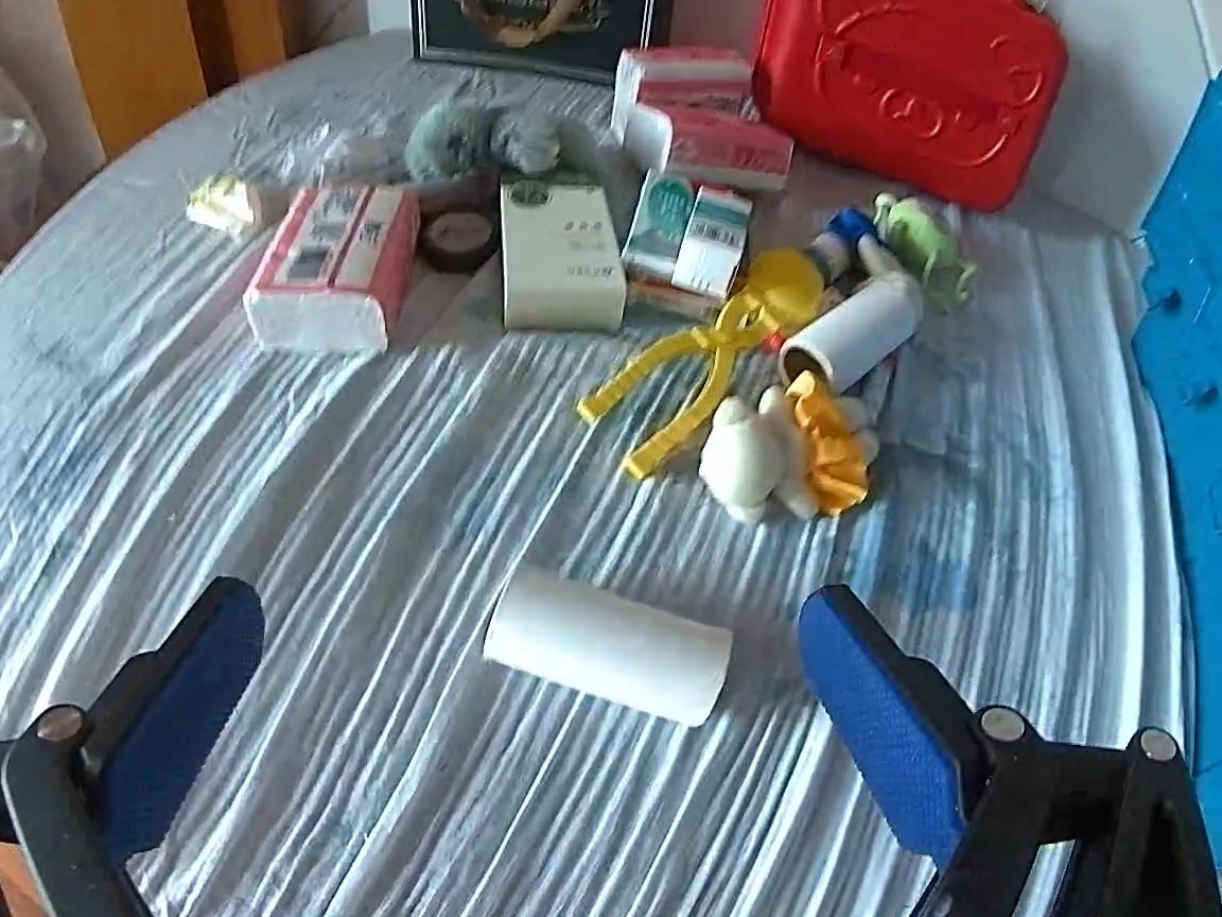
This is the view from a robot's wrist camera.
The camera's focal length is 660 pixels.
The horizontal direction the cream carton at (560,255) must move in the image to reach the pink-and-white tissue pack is left.
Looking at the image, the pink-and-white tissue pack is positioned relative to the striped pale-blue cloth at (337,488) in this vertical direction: up.
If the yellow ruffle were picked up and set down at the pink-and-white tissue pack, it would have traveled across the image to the left.
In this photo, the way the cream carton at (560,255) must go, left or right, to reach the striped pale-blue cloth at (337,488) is left.
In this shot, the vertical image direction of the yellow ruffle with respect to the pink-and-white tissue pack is down.
